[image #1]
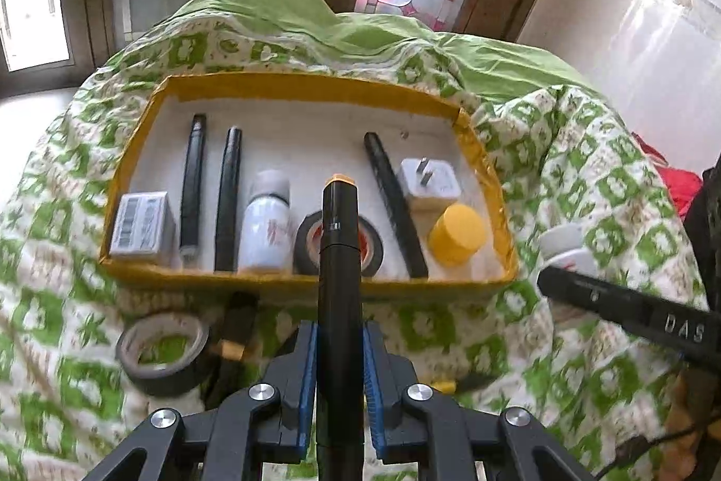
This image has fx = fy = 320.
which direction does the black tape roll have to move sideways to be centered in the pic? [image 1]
right
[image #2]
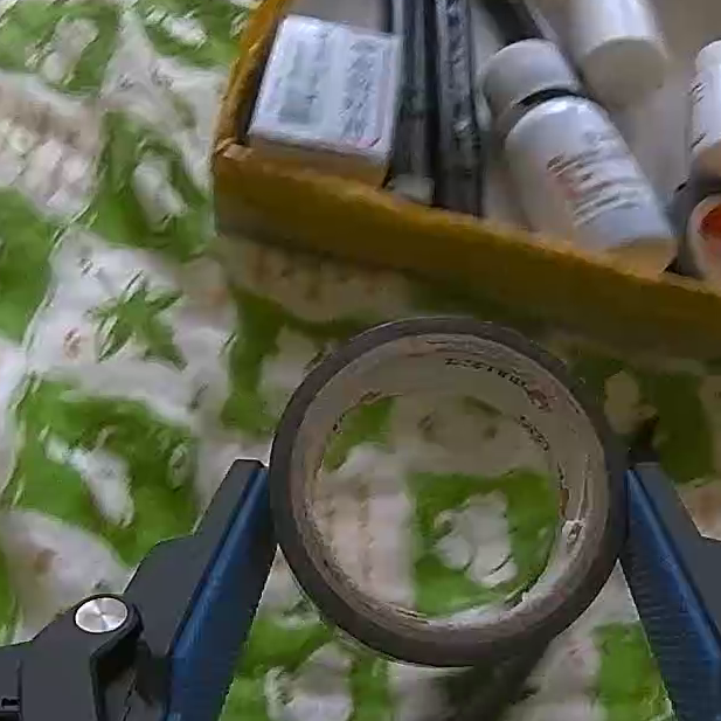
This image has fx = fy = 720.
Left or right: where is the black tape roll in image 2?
right
